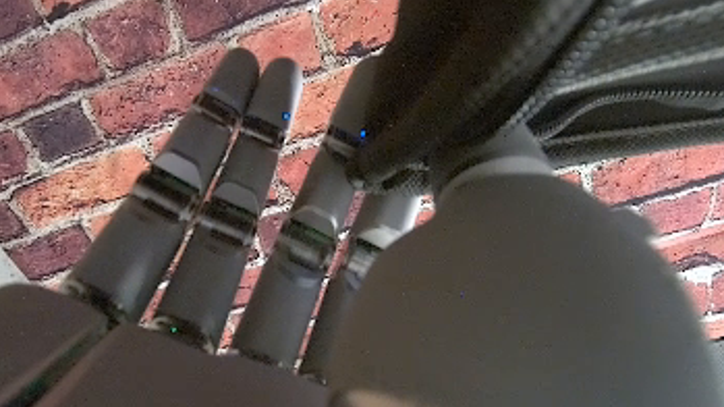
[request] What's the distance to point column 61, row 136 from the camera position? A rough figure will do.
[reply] 545 millimetres
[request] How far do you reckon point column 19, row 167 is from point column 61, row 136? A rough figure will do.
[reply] 75 millimetres
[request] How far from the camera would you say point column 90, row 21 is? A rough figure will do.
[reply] 498 millimetres
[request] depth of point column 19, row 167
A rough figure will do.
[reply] 551 millimetres
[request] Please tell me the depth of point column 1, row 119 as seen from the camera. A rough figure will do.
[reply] 523 millimetres
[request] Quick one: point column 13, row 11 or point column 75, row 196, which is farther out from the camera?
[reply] point column 75, row 196
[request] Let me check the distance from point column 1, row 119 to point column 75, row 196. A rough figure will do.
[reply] 120 millimetres
